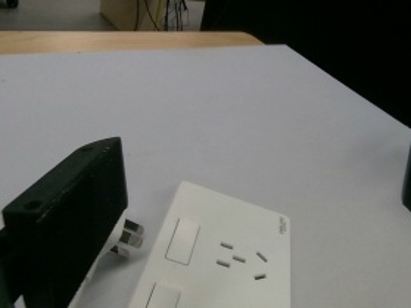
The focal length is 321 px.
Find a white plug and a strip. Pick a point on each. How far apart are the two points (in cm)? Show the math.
White plug: pixel (127, 237), depth ≈ 18.6 cm
Strip: pixel (221, 256), depth ≈ 18.8 cm
Gap across the image ≈ 5.6 cm
Depth gap = 18.8 - 18.6 = 0.2 cm
Total distance = sqrt(gap across the image^2 + depth gap^2) = sqrt(5.6^2 + 0.2^2) = 5.6 cm
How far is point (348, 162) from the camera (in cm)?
35.9
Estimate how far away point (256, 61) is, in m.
0.51
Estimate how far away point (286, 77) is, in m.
0.50
